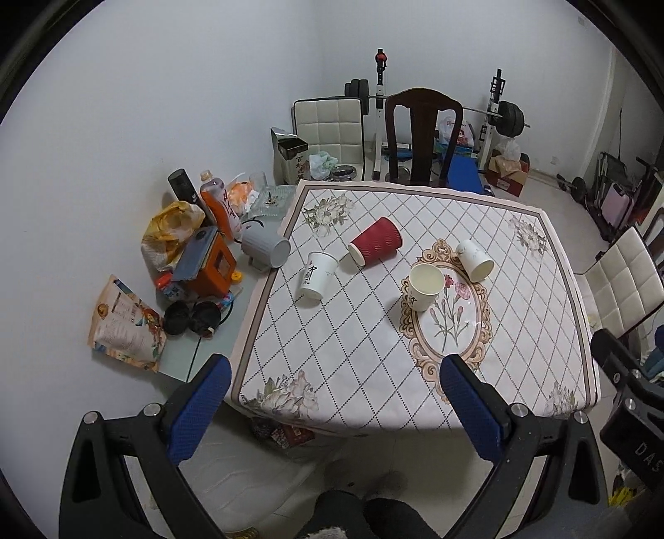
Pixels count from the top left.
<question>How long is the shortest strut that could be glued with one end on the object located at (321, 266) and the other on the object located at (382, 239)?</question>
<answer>0.05 m.</answer>
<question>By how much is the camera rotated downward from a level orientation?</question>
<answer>53 deg.</answer>
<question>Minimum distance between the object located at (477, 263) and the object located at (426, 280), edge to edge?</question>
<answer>0.10 m.</answer>
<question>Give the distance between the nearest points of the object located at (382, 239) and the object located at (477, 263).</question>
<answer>0.14 m.</answer>
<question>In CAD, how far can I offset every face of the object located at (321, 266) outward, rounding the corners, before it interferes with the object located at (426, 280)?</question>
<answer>0.15 m.</answer>
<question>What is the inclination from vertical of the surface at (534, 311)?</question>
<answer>90 deg.</answer>
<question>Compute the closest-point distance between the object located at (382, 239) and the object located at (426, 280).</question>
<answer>0.09 m.</answer>
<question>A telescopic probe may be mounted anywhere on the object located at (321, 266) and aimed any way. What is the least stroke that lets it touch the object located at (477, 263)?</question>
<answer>0.29 m.</answer>
